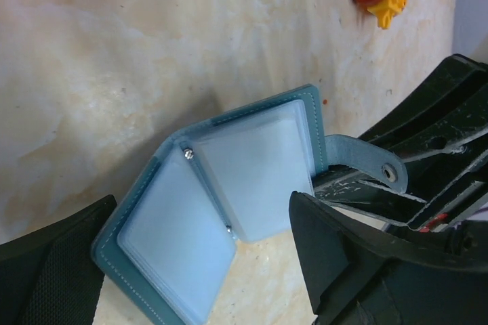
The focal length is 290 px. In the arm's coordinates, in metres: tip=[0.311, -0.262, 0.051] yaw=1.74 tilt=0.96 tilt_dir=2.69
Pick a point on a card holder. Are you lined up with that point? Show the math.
Card holder: pixel (227, 168)
Where the gripper would land if lowered straight down: (196, 196)
Offset right in the picture: about 0.015 m
Offset up in the picture: about 0.015 m
Picture right, in the arm's axes = (cos(yaw), sin(yaw)) = (cos(1.74), sin(1.74)) = (-0.168, 0.986)
Picture up, in the arm's axes = (-sin(yaw), cos(yaw)) = (-0.986, -0.168)
Move = offset right * picture right + offset up * picture up = 0.015 * (-0.168, 0.986) + 0.015 * (-0.986, -0.168) = (-0.017, 0.012) m
Goal = tip + move = (0.311, -0.262) + (-0.017, 0.012) = (0.294, -0.250) m
Distance to move = sqrt((-0.017)^2 + 0.012^2) = 0.021 m
Lined up (within 0.02 m)? 0.021 >= 0.02, so no
